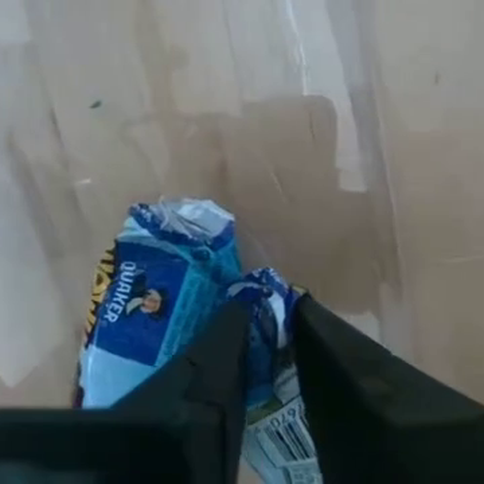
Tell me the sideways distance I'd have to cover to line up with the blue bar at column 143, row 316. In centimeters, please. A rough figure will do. 3 cm to the left
